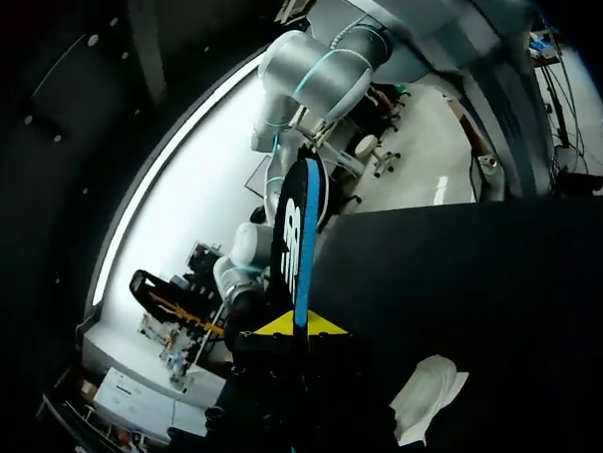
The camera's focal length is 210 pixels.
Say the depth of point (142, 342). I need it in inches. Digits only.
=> 91.1
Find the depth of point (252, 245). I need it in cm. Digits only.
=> 46.3
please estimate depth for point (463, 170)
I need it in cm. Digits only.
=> 131.2
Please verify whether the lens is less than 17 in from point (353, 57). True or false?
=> True.
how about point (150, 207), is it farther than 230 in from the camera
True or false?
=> False.
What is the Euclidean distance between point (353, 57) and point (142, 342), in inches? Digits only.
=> 158.7
